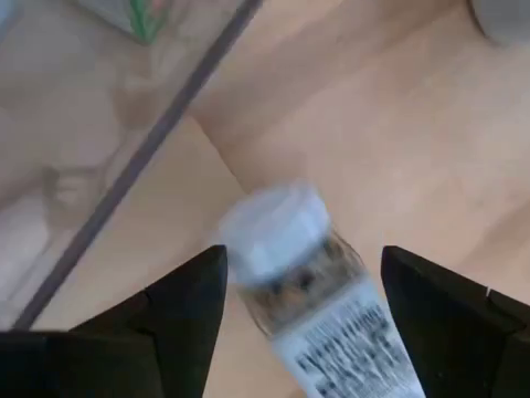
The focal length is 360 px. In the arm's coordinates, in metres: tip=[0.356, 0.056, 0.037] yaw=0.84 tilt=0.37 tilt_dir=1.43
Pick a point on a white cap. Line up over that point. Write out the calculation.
White cap: pixel (274, 224)
Spot straight below the gripper: (288, 250)
Offset right in the image ≈ -0.004 m
Offset up in the image ≈ 0.009 m
Image right, in the arm's axes = (cos(yaw), sin(yaw)) = (cos(0.84), sin(0.84)) = (0.667, 0.745)
Image up, in the arm's axes = (-sin(yaw), cos(yaw)) = (-0.745, 0.667)
Move = offset right × image right + offset up × image up = -0.004 × (0.667, 0.745) + 0.009 × (-0.745, 0.667) = (-0.009, 0.003) m
Target = tip + move = (0.356, 0.056) + (-0.009, 0.003) = (0.347, 0.059) m
Distance to move = √((-0.009)² + 0.003²) = 0.009 m
Lined up to begin with (within 0.02 m)? 0.009 < 0.02, so yes
